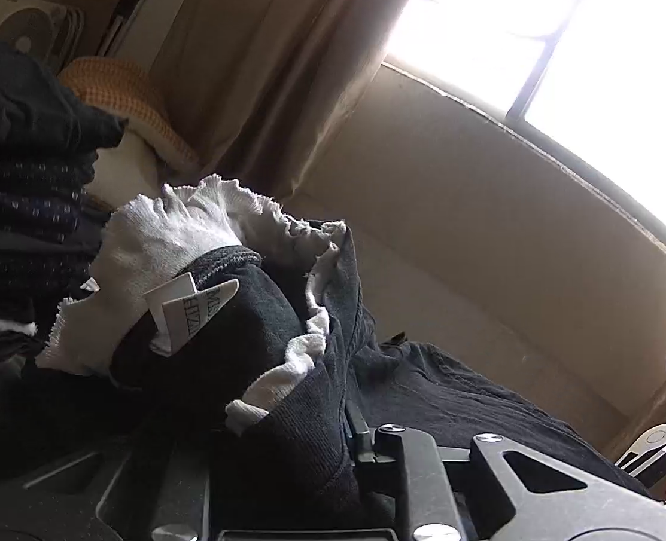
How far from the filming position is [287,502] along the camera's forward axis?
0.292ft

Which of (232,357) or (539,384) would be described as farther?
(539,384)

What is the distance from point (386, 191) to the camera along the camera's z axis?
110.4 cm

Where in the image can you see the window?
(595,8)

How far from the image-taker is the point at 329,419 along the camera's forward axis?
9.7 centimetres

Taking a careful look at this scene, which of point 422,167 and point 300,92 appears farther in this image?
point 422,167

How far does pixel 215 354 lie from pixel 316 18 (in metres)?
0.898

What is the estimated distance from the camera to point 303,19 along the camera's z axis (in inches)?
32.16

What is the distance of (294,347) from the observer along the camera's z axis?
0.100 meters

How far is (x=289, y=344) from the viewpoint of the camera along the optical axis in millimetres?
101

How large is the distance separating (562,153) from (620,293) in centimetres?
35.9

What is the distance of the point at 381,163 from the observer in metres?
1.093

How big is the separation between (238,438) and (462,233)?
1026mm

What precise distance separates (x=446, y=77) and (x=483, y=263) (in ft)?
1.501

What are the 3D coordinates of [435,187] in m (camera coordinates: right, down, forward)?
(0.250, -0.203, 1.059)

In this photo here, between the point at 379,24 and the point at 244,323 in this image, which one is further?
the point at 379,24

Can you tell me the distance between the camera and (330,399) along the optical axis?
0.323 ft

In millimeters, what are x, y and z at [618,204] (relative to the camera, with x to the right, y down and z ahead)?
(670, -166, 890)
